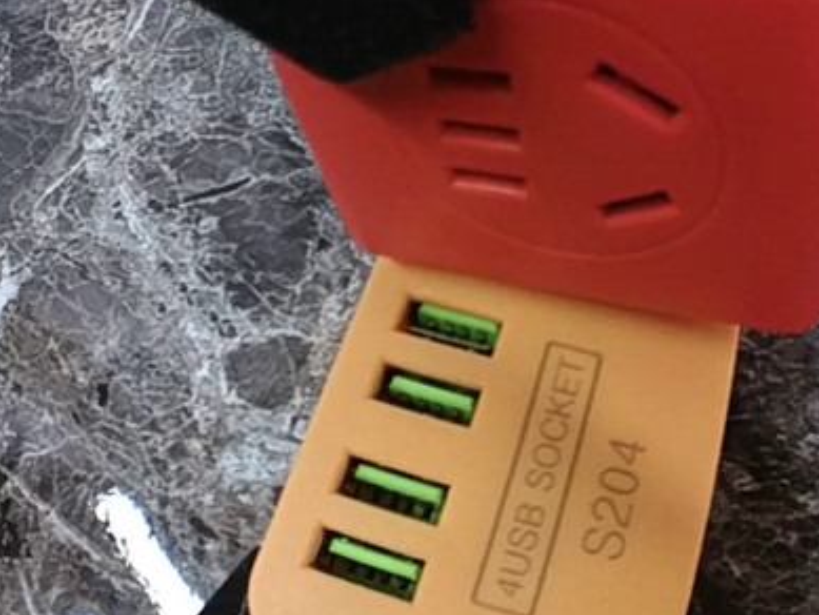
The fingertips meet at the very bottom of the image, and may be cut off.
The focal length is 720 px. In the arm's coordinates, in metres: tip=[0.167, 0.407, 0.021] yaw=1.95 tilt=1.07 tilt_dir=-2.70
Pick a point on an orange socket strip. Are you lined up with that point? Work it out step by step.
Orange socket strip: at (483, 546)
Spot straight below the gripper: (473, 588)
Error right in the picture ≈ 0.004 m
Error up in the picture ≈ 0.002 m
Picture right, in the arm's axes = (cos(yaw), sin(yaw)) = (cos(1.95), sin(1.95)) = (-0.370, 0.929)
Picture up, in the arm's axes = (-sin(yaw), cos(yaw)) = (-0.929, -0.370)
Move = error right × picture right + error up × picture up = 0.004 × (-0.370, 0.929) + 0.002 × (-0.929, -0.370) = (-0.003, 0.003) m
Goal = tip + move = (0.167, 0.407) + (-0.003, 0.003) = (0.164, 0.410) m
Length of the move = √((-0.003)² + 0.003²) = 0.004 m
Lined up (within 0.02 m)? 0.004 < 0.02, so yes
